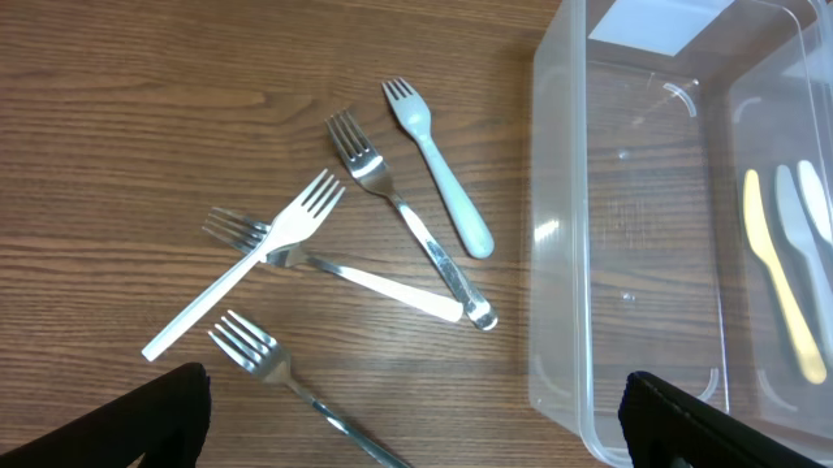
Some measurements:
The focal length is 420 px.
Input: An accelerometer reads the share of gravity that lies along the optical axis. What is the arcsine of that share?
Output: 74 degrees
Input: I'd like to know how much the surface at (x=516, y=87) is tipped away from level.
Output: 0 degrees
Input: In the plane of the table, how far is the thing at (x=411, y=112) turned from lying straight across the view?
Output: 62 degrees
